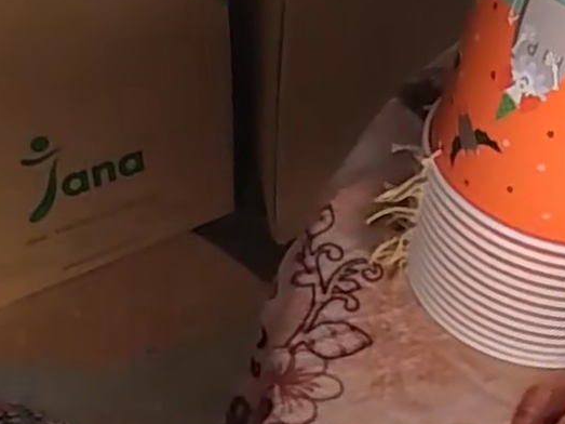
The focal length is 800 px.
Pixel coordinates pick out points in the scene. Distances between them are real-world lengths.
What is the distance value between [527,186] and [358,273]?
0.488 ft

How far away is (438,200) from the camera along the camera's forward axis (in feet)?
1.456

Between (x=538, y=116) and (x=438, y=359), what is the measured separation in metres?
0.163

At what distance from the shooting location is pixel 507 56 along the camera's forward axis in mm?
364

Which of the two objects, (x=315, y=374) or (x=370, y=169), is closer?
(x=315, y=374)

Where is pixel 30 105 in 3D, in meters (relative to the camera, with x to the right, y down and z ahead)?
(-0.370, -0.156, 1.221)

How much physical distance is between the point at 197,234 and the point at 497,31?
125.2 cm

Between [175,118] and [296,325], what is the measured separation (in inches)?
35.55

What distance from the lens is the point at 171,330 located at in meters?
1.650

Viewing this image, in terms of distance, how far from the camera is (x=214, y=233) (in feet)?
5.156

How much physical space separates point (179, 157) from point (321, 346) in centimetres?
97.1

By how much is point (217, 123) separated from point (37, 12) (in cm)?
34.3

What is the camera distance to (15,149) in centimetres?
125.0

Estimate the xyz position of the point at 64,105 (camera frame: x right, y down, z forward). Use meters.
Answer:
(-0.327, -0.159, 1.242)

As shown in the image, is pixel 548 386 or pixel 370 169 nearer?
pixel 548 386

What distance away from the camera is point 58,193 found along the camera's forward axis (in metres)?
1.342

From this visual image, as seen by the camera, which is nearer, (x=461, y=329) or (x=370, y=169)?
(x=461, y=329)

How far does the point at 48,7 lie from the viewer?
1.137 m

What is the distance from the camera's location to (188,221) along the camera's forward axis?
1.502 m

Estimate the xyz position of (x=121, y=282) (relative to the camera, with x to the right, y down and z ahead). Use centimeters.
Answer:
(-32.1, 14.4, 163.2)

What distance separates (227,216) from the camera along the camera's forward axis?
153.6 cm
